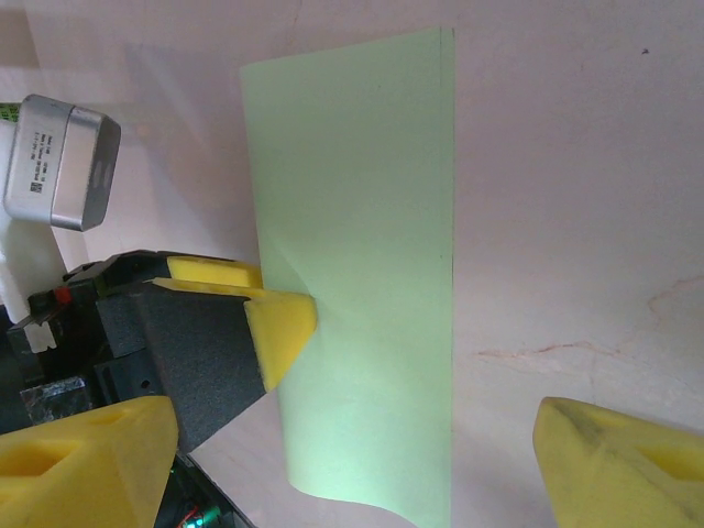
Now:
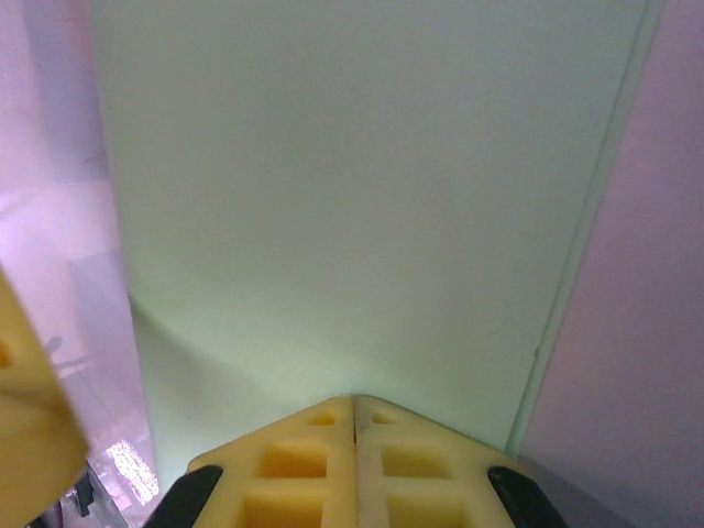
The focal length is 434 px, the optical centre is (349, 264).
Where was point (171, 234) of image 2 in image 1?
[297, 251]
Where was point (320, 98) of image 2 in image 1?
[373, 135]
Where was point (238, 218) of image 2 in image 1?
[339, 219]
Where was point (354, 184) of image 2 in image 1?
[398, 170]
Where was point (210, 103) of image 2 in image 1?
[315, 160]
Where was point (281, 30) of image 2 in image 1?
[348, 110]
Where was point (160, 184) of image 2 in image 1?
[287, 221]
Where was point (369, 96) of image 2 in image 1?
[396, 125]
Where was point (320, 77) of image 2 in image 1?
[372, 125]
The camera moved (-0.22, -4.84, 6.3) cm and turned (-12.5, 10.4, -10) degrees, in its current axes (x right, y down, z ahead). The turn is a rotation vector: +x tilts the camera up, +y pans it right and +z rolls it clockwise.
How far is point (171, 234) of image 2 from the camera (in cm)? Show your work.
In image 1: (297, 251)
Lens distortion: small
Corrected for the turn = (297, 251) rotated by (12.5, -10.4, 10) degrees = (223, 135)
Shift in y = 135 − 234 = -99 px
Pixels from centre = 135 − 264 = -129 px
Depth = (focal length × move down − pixels from centre × move ahead) ÷ shift = (434 × (-4.84) − (-129) × 6.3) ÷ (-99) = (-2100.56 − (-812.7)) ÷ (-99) = -1287.86 ÷ (-99) = 13.0 cm
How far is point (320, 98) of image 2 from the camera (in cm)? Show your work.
In image 1: (373, 135)
Lens distortion: small
Corrected for the turn = (373, 135) rotated by (12.5, -10.4, 10) degrees = (326, 23)
Shift in y = 23 − 98 = -75 px
Pixels from centre = 23 − 264 = -241 px
Depth = (focal length × move down − pixels from centre × move ahead) ÷ shift = (434 × (-4.84) − (-241) × 6.3) ÷ (-75) = (-2100.56 − (-1518.3)) ÷ (-75) = -582.26 ÷ (-75) = 7.8 cm
